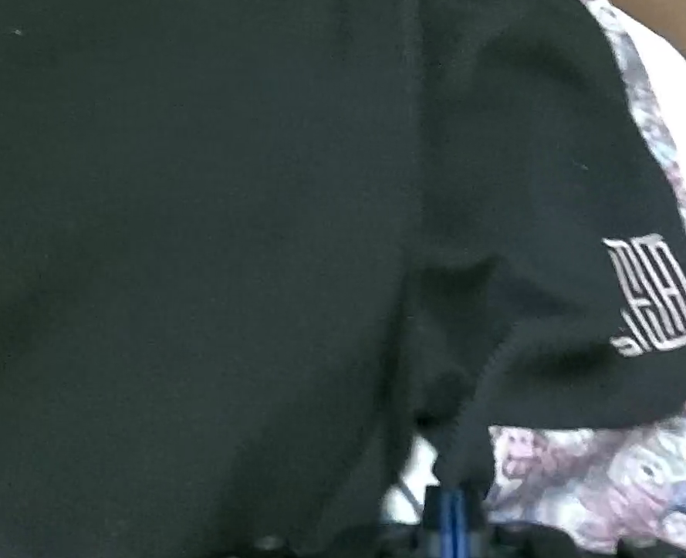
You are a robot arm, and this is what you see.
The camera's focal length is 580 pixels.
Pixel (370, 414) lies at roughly 20.3 centimetres from the camera.
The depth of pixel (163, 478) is 16.5 centimetres.
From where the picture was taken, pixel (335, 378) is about 20.0 centimetres away.
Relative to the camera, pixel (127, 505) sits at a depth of 15.7 centimetres.
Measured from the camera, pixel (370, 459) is 20.0 centimetres away.
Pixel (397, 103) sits 25.2 centimetres from the camera.
